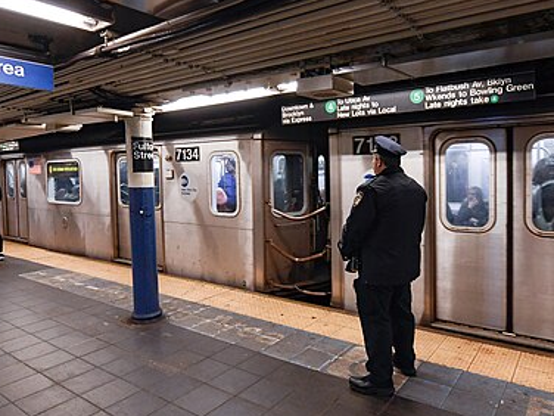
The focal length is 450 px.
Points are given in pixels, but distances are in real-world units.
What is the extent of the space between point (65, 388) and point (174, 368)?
0.85 m

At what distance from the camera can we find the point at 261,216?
619cm

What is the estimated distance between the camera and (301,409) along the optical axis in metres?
3.08

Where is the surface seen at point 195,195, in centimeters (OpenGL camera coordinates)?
(-126, 19, -678)

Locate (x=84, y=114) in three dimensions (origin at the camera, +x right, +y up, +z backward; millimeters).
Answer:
(-2240, 1086, -5088)

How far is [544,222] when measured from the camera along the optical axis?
4172 millimetres

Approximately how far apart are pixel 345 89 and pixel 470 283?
7.57ft

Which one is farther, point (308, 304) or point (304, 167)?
point (304, 167)

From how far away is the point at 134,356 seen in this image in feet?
12.9

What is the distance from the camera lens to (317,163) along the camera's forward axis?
710 centimetres

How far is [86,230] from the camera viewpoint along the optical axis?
341 inches

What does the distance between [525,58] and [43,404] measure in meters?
4.39

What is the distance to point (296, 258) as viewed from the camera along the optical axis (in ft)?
20.6

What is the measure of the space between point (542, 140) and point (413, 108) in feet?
3.79

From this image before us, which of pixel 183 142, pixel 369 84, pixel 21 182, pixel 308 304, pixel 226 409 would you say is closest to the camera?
pixel 226 409

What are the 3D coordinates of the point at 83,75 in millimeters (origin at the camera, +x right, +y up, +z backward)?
(-1816, 1231, -4095)

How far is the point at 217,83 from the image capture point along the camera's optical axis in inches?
168

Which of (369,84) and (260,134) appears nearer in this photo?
(369,84)

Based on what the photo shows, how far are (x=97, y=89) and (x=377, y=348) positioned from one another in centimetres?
368

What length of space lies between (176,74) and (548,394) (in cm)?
389

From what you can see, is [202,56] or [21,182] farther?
[21,182]

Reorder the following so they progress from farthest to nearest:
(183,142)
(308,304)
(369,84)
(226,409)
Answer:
(183,142), (308,304), (369,84), (226,409)

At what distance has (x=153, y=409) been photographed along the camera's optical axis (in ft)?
10.0
